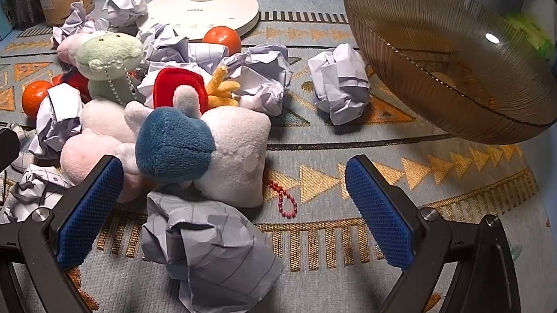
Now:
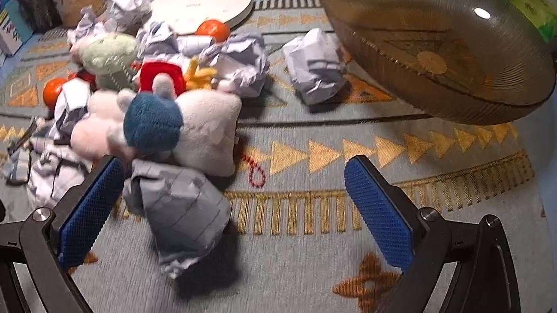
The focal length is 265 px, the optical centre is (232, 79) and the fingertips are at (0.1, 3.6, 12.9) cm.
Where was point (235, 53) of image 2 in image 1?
[260, 64]
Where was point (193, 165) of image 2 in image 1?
[222, 198]
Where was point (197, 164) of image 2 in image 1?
[228, 196]
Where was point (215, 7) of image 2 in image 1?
[220, 14]
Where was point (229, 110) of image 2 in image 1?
[263, 132]
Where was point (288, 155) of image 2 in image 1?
[318, 180]
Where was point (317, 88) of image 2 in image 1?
[346, 107]
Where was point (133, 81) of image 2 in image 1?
[138, 91]
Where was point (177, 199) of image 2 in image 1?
[230, 251]
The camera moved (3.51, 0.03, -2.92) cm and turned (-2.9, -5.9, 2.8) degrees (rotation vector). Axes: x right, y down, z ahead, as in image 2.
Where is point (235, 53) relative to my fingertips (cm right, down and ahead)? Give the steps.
Same point in image 1: (260, 64)
Lens distortion: small
With the camera's turn undone = (260, 64) rotated by (2.9, 5.9, -2.8) degrees = (287, 48)
Parallax in x = 287 - 235 = 52 px
Pixels from centre = 287 - 232 = 55 px
Depth = (focal length * move right - pixels from centre * move ahead) / parallax = (265 * 3.51 - 55 * (-2.92)) / 52 = (930.15 - (-160.6)) / 52 = 1090.75 / 52 = 21.0 cm
Right of the camera = (x - centre x) * depth / focal length = (235 - 232) * 21.0 / 265 = 0.2 cm
Down from the camera = (y - centre y) * depth / focal length = (53 - 79) * 21.0 / 265 = -2.1 cm
Offset = (right, down, depth) - fingertips = (0.2, -2.1, 21.0) - (0.1, 3.6, 12.9) = (0.1, -5.7, 8.1) cm
Between the fingers? no
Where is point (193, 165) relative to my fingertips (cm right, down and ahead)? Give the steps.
Same point in image 1: (222, 198)
Lens distortion: small
With the camera's turn undone = (222, 198) rotated by (2.9, 5.9, -2.8) degrees = (255, 182)
Parallax in x = 255 - 193 = 62 px
Pixels from centre = 255 - 232 = 23 px
Depth = (focal length * move right - pixels from centre * move ahead) / parallax = (265 * 3.51 - 23 * (-2.92)) / 62 = (930.15 - (-67.16)) / 62 = 997.31 / 62 = 16.1 cm
Right of the camera ≈ -2.5 cm
Down from the camera ≈ 5.5 cm
Offset = (right, down, depth) - fingertips = (-2.5, 5.5, 16.1) - (0.1, 3.6, 12.9) = (-2.6, 1.9, 3.2) cm
Between the fingers? no
